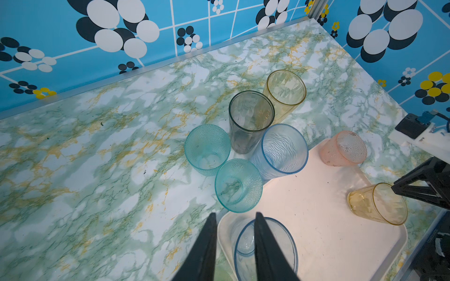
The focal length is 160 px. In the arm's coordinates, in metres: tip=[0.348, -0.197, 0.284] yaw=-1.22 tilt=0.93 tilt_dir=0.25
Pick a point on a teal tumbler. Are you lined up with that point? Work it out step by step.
Teal tumbler: at (241, 169)
Where the gripper would land if lowered vertically: (215, 216)
Error right in the picture ≈ 0.036 m
Error up in the picture ≈ 0.068 m
Picture right, in the arm's axes = (cos(yaw), sin(yaw)) = (cos(-1.22), sin(-1.22)) = (0.344, -0.939)
Picture up, in the arm's axes = (-sin(yaw), cos(yaw)) = (0.939, 0.344)
Move = error right × picture right + error up × picture up = 0.036 × (0.344, -0.939) + 0.068 × (0.939, 0.344) = (0.076, -0.010) m
Target = tip + move = (0.348, -0.197) + (0.076, -0.010) = (0.424, -0.207) m
Distance to move = √(0.076² + (-0.010)²) = 0.077 m
Lined up (within 0.02 m)? 0.077 ≥ 0.02, so no
